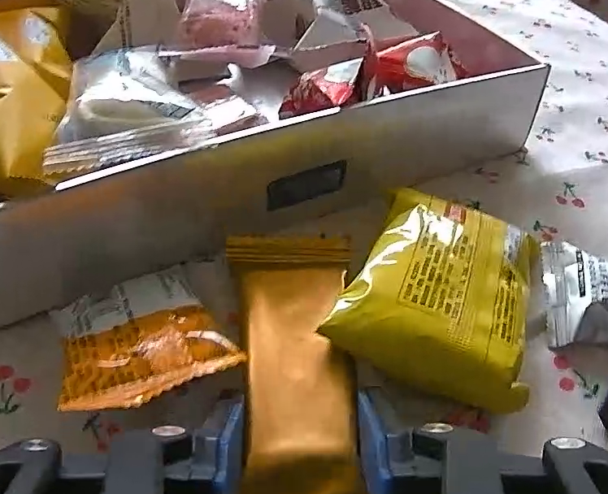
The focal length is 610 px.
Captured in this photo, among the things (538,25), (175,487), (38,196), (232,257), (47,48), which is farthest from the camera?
(538,25)

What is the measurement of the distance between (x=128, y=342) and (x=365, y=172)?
108 millimetres

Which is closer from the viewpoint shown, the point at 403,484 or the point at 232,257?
the point at 403,484

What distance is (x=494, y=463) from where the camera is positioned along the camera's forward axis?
0.089 m

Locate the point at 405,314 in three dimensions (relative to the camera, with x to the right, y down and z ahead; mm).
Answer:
(27, 18, 161)

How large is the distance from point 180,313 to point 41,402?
0.170 feet

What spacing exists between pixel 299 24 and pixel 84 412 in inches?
8.26

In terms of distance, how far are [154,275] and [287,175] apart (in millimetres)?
57

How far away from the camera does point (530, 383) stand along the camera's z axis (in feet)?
0.582

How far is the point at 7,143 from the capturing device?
159 millimetres

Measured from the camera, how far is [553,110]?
307 millimetres

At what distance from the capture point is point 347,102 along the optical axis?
20.7 cm

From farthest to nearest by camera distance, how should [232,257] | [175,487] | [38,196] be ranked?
1. [232,257]
2. [38,196]
3. [175,487]

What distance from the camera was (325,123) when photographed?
0.200 m

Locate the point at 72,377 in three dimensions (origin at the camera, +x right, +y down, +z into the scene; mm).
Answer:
(-66, 37, 161)

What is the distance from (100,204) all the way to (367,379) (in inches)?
3.73

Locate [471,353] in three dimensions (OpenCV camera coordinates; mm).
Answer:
(45, 28, 156)

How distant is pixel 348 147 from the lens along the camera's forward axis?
8.35 inches

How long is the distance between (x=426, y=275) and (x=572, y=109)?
19.9cm

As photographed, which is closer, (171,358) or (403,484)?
(403,484)

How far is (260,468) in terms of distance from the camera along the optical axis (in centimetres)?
13.7

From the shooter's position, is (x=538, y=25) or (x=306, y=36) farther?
(x=538, y=25)

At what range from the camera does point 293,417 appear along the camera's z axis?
145 millimetres
